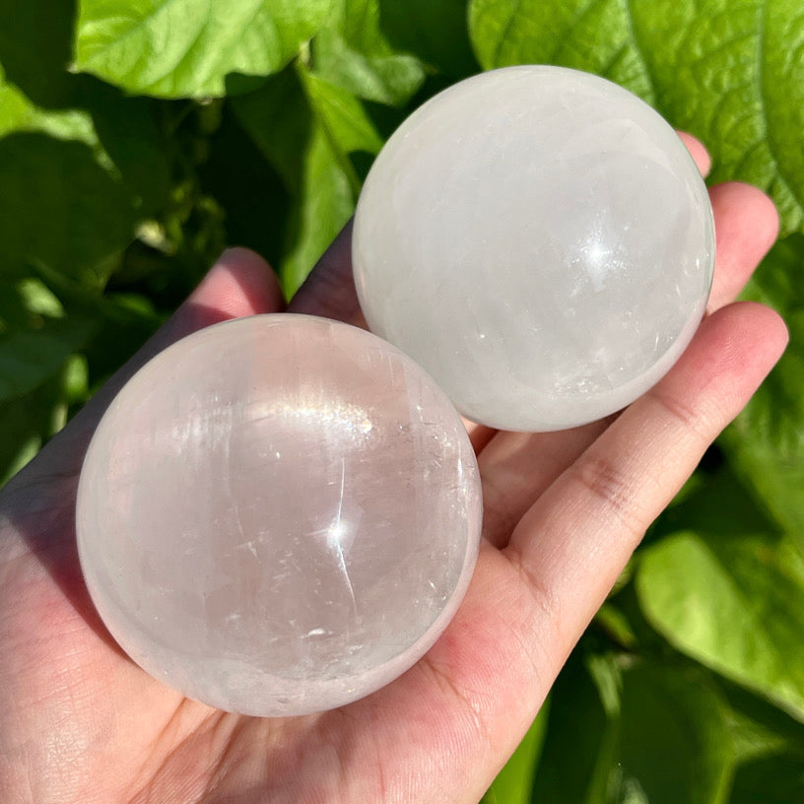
[request] Hey, how wide's the polished stone sphere near (278, 515)? (in centimeters) A rough figure will do.
[reply] About 7 cm across.
[request] what depth is the polished stone sphere near (278, 515) at
(in centimeters) A rough figure will do.
[reply] 21 cm from the camera.
